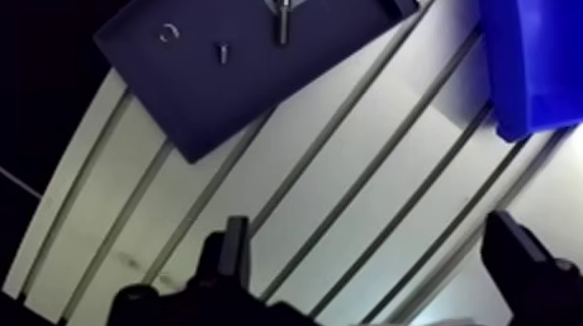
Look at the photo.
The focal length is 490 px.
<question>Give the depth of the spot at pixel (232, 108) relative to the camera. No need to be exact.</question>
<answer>about 0.38 m</answer>
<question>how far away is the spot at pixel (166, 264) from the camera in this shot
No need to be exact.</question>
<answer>about 0.43 m</answer>
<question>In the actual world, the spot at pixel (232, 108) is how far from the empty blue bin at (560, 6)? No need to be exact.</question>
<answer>about 0.30 m</answer>
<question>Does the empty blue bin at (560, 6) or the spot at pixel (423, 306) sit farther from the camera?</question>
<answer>the spot at pixel (423, 306)</answer>
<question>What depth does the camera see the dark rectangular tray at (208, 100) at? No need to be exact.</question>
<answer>about 0.37 m</answer>
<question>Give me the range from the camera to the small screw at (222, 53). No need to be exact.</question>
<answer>about 0.36 m</answer>
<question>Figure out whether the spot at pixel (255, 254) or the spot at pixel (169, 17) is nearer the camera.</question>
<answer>the spot at pixel (169, 17)</answer>
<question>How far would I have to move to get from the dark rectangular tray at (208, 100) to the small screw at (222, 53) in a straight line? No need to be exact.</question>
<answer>about 0.04 m</answer>
